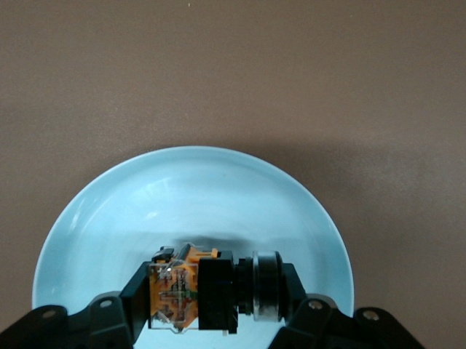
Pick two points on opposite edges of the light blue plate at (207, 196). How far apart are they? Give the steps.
Physical size ≈ 16.0 cm
Opposite edges: (52, 229), (337, 230)
Size in the image = sqrt((337 - 52)^2 + (230 - 229)^2) = 285 px
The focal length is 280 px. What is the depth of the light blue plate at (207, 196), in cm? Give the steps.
Distance from the camera = focal length * physical size / size in the image = 280 * 16.0 / 285 = 15.7 cm
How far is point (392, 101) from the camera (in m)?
0.175
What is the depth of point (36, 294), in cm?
15.6
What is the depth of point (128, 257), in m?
0.168
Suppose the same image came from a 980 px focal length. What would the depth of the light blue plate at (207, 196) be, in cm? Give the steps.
Distance from the camera = focal length * physical size / size in the image = 980 * 16.0 / 285 = 55.0 cm
